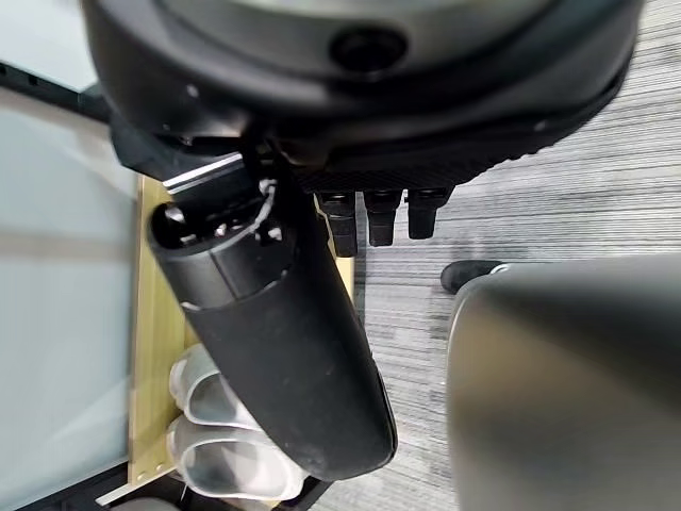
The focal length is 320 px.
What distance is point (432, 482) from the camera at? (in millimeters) 610 mm.
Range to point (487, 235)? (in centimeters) 56.7 cm.
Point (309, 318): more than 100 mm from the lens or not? No.
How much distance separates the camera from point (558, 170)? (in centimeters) 52.4 cm.
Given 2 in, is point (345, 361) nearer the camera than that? No.
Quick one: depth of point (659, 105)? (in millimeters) 465 mm.
